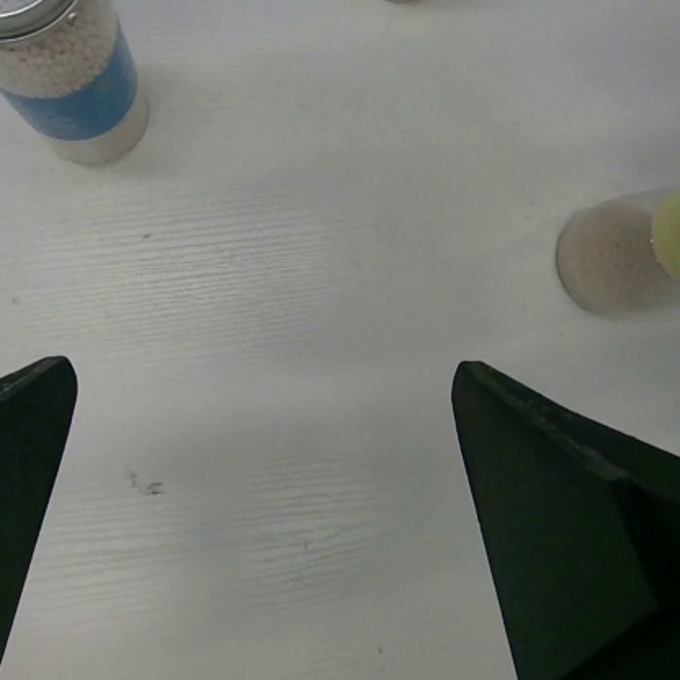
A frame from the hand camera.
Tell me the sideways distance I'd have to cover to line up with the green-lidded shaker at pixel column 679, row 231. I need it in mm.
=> I'd say 167 millimeters right.
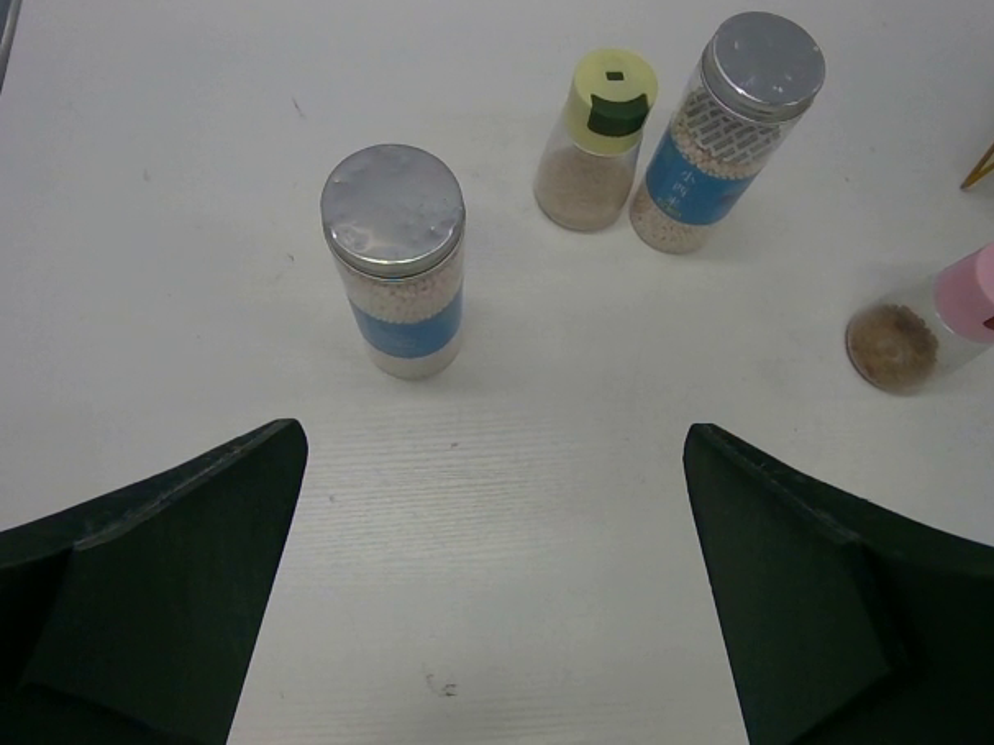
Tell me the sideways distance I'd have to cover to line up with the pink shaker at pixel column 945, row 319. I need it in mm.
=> I'd say 237 millimeters right.
